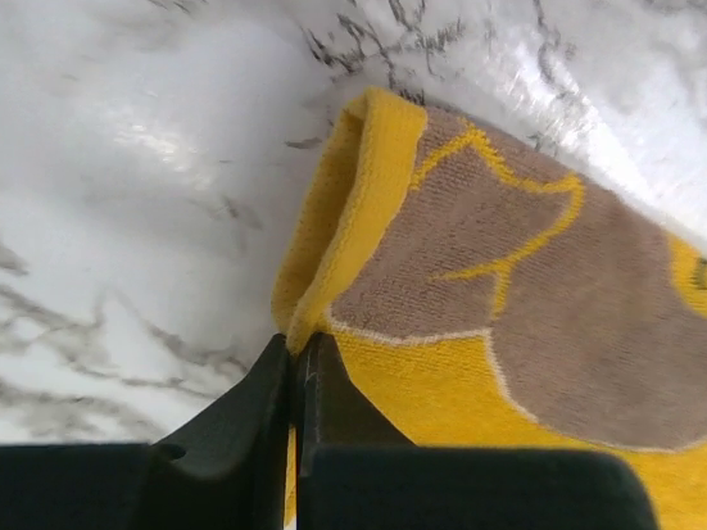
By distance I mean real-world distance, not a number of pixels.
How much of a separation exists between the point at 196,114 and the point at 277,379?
0.076 m

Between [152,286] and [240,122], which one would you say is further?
[152,286]

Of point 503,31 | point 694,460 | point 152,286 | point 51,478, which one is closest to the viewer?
point 51,478

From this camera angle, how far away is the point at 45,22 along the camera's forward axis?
12.9 centimetres

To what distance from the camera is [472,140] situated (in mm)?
151

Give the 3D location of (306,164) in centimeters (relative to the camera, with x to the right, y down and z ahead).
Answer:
(-1.3, -2.7, 15.3)

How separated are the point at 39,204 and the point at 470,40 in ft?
0.404

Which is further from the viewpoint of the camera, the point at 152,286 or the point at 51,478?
the point at 152,286

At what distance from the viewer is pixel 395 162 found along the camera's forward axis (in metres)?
0.143

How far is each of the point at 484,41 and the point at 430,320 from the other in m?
0.080

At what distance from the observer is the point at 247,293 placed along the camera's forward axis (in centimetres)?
17.0

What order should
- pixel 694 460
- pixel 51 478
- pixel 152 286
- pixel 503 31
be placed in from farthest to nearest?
pixel 694 460, pixel 152 286, pixel 503 31, pixel 51 478

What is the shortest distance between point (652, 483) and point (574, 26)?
17.5 cm

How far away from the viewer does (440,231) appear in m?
0.161

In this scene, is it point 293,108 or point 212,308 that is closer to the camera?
point 293,108

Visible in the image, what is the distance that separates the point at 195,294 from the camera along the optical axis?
0.168 m

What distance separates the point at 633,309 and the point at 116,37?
6.73 inches

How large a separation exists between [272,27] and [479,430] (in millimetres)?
145

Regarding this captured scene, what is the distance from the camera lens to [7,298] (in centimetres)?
16.2

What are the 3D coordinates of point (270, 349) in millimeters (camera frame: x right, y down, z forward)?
(-19, 20, 127)

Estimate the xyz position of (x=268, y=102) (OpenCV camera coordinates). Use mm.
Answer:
(-22, -42, 144)

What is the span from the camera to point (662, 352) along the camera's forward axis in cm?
19.2

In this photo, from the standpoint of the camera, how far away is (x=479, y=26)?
14.1 cm
